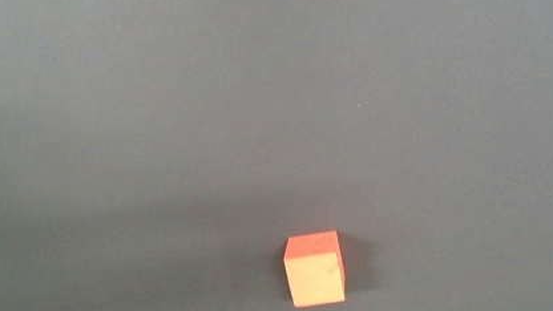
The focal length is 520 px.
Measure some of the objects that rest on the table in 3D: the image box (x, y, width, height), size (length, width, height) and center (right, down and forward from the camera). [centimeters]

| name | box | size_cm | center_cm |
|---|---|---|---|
| orange cube | [283, 231, 63, 76] | [7.1, 6.5, 5.7] | [4.9, 13.1, 61.0] |

